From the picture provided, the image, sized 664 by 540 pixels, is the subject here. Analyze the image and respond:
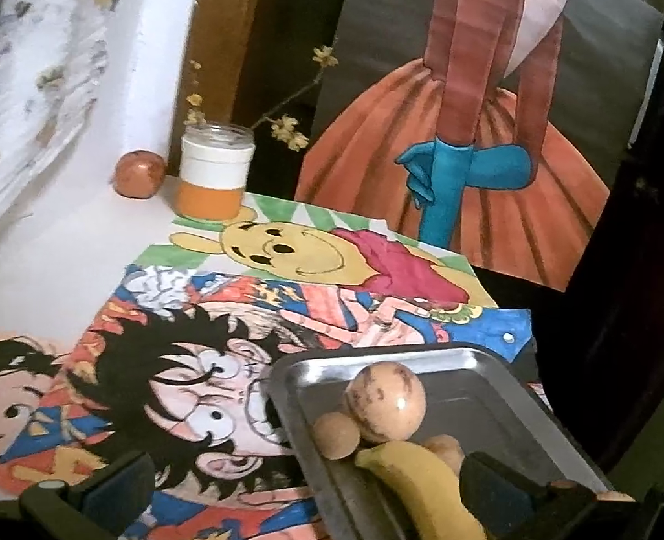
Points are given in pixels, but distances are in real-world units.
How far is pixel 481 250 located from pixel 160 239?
0.644 metres

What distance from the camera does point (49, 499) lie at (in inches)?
2.89

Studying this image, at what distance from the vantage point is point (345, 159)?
85.1cm

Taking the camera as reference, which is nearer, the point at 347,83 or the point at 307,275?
the point at 307,275

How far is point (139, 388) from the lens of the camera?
27.9 cm

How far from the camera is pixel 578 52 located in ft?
2.459

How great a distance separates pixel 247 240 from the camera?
537 mm

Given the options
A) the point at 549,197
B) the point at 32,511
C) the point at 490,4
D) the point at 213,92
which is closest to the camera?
the point at 32,511

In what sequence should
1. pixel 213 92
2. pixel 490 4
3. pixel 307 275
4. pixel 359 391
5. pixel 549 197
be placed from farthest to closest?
pixel 549 197 > pixel 490 4 > pixel 213 92 > pixel 307 275 > pixel 359 391

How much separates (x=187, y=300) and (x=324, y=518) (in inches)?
9.13

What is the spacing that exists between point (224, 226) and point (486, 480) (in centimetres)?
48.4

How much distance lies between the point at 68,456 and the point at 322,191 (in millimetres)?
718

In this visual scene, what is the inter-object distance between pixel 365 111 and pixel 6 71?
2.031 ft

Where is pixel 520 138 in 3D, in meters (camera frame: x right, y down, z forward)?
(0.349, -0.252, 0.825)

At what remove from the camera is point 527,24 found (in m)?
0.734

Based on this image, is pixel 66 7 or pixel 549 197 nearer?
pixel 66 7

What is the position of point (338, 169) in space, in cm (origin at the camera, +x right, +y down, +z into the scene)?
(1.2, -18.3, 85.8)

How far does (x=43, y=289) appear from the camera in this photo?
34.7 cm

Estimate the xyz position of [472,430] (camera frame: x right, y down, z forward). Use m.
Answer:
(0.102, 0.112, 0.318)

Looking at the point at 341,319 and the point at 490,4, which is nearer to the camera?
the point at 341,319

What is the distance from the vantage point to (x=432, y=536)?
202 mm

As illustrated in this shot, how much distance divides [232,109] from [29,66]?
318 mm

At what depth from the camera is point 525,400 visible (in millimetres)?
347
